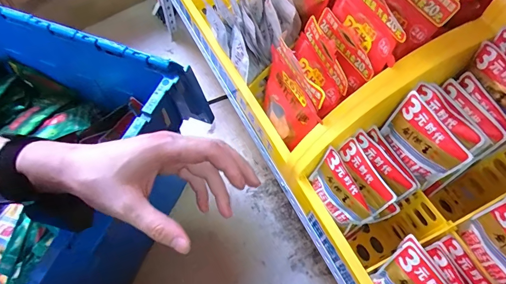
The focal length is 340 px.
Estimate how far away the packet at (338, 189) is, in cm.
44.7
